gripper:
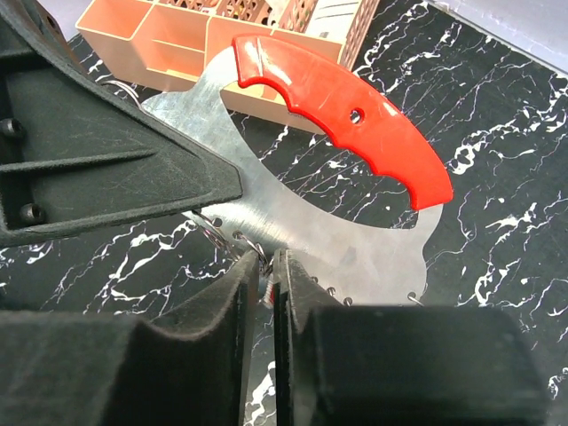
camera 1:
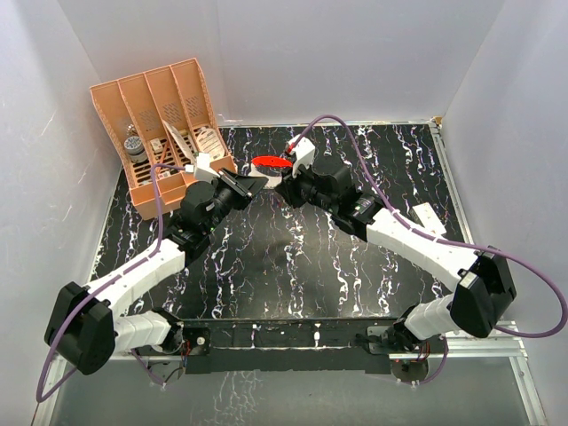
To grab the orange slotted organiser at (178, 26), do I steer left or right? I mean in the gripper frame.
Left, no doubt.
